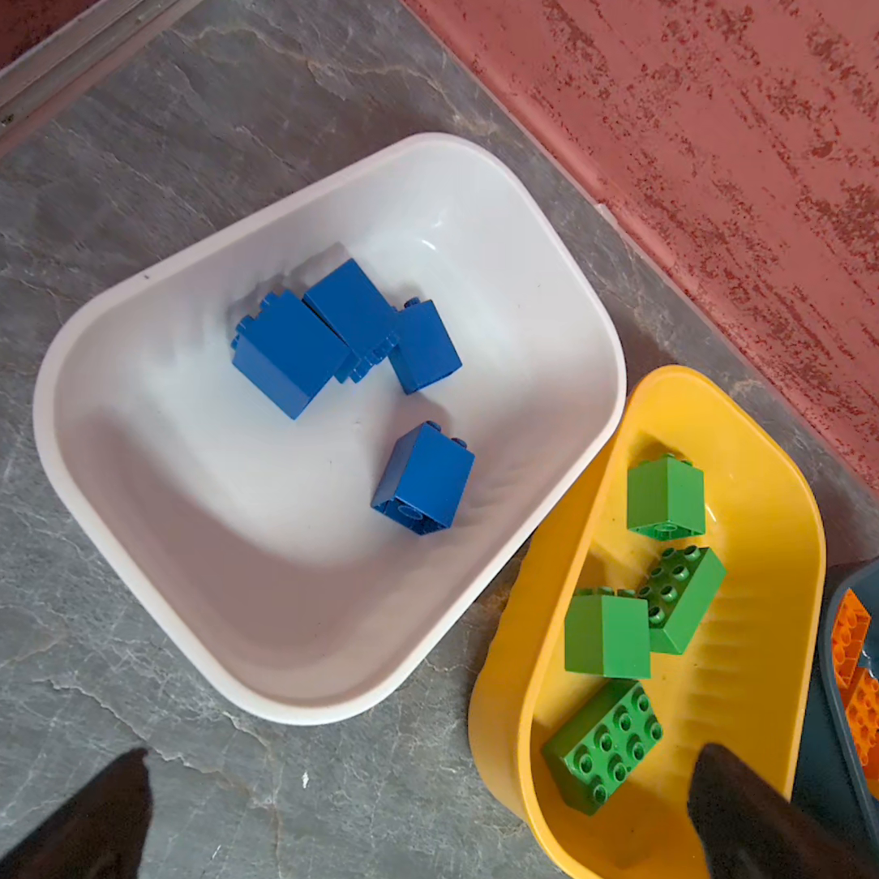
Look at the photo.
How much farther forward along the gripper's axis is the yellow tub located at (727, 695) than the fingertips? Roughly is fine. 0.17 m.
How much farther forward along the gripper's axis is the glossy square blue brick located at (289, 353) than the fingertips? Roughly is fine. 0.18 m.
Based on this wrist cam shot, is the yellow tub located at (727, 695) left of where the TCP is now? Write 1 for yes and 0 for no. 0
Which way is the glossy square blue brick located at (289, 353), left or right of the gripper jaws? Left.
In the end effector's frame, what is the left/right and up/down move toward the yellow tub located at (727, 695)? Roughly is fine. 0.18 m right / 0.17 m down.
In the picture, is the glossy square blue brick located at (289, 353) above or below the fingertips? Above.
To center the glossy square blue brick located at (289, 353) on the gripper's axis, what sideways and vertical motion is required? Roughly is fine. 0.05 m left / 0.02 m up.
